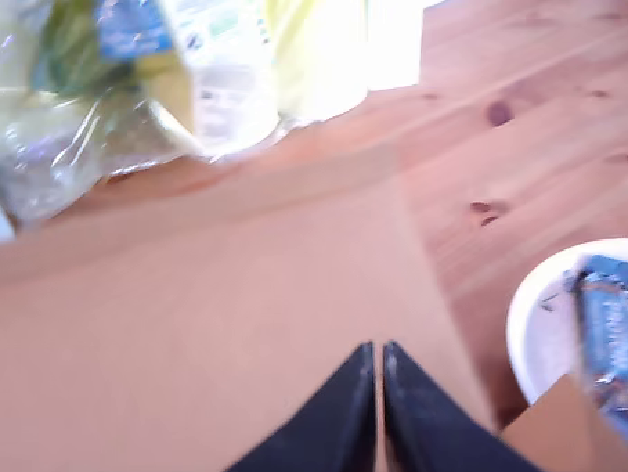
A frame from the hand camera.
* **pixel (x=332, y=100) camera range:** 62 cm
* **shallower of pixel (x=331, y=20) and pixel (x=228, y=389):** pixel (x=228, y=389)
* **pixel (x=444, y=267) or pixel (x=64, y=328) in front:** pixel (x=64, y=328)
* **closer one (pixel (x=201, y=26), pixel (x=390, y=410)):** pixel (x=390, y=410)
* **pixel (x=332, y=100) to pixel (x=201, y=26) dist:** 18 cm
